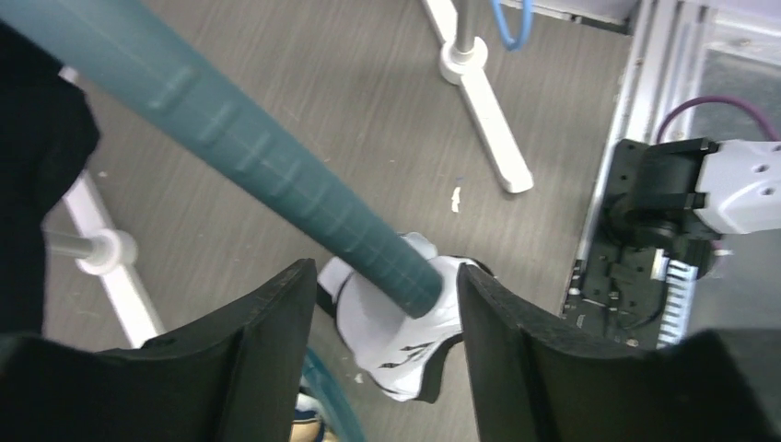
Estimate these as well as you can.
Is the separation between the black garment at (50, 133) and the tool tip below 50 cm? yes
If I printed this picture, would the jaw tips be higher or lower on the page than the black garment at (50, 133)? lower
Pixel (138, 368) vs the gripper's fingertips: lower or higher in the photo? lower
